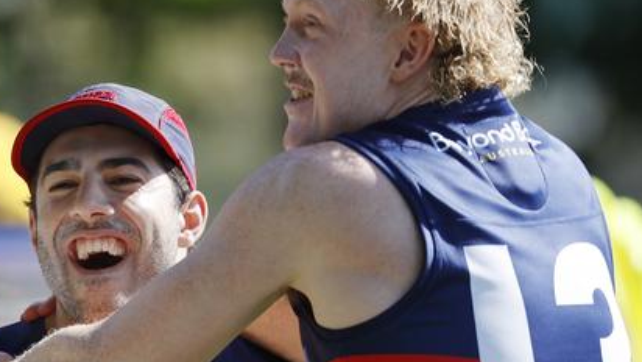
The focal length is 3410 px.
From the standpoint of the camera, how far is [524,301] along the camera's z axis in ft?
17.8

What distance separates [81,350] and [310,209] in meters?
0.49

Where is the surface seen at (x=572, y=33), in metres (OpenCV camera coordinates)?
(3.13, -1.83, 42.47)

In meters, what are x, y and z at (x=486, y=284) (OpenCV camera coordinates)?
(0.26, 0.16, 5.37)

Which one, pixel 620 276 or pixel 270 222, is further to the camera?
pixel 620 276

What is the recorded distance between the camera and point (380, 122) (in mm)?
5654

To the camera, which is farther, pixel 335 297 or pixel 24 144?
pixel 24 144

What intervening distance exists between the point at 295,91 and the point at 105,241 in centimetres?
104

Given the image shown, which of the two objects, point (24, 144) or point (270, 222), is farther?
point (24, 144)

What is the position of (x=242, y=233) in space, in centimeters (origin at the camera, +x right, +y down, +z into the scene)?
(-12, 8, 540)

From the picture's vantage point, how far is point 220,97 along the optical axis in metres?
49.0

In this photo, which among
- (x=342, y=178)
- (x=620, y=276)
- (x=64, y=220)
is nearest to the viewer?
(x=342, y=178)

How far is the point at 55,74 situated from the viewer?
47.1m

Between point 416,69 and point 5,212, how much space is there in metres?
18.6

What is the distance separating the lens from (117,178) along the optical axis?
7011mm

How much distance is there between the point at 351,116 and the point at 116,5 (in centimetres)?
4151

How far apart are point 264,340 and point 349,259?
1.68m

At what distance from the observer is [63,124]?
22.9 ft

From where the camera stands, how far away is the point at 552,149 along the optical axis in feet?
19.4

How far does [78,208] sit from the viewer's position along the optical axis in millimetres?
6878

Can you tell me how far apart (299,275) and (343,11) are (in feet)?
1.77

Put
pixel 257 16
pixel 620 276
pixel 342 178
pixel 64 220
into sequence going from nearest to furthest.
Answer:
pixel 342 178 → pixel 64 220 → pixel 620 276 → pixel 257 16

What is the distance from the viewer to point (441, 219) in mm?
5342
